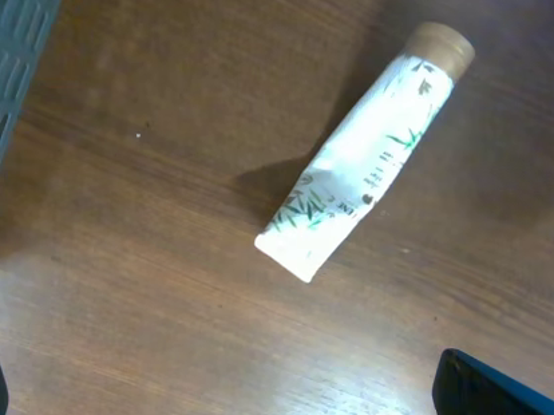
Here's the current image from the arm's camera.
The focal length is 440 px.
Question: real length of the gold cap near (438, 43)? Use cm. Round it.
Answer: 5 cm

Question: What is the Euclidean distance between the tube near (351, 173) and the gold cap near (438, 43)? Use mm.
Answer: 107 mm

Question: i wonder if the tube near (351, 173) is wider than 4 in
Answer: No

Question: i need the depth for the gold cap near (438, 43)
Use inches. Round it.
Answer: 12 in

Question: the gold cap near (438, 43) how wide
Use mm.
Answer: 26 mm

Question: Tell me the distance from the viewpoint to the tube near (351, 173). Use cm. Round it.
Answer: 33 cm

